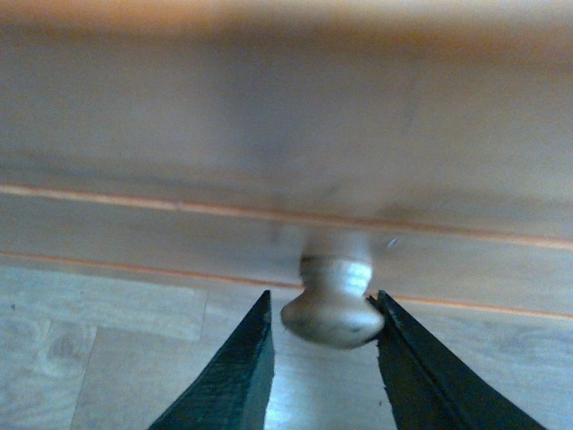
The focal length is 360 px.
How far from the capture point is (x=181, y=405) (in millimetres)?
62

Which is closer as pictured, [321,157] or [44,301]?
[321,157]

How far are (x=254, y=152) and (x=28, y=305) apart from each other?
471 millimetres

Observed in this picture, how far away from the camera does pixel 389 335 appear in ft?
0.279

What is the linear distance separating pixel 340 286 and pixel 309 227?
0.016 m

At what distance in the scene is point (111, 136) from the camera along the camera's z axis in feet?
0.228

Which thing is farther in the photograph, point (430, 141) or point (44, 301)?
point (44, 301)

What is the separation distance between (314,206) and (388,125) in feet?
0.067

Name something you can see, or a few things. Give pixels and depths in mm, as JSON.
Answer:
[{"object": "round wooden knob", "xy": [333, 309], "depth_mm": 76}]

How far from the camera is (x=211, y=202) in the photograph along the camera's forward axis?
73 mm

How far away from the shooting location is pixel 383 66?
52mm

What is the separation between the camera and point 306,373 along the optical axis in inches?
14.94

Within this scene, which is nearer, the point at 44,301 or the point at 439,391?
the point at 439,391

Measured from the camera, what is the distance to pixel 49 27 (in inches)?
2.00

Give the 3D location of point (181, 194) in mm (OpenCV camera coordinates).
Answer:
(-22, -5, 73)

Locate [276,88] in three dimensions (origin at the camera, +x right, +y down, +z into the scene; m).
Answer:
(-0.002, -0.021, 0.057)

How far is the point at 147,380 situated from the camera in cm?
38.2

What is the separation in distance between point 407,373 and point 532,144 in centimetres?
5.4
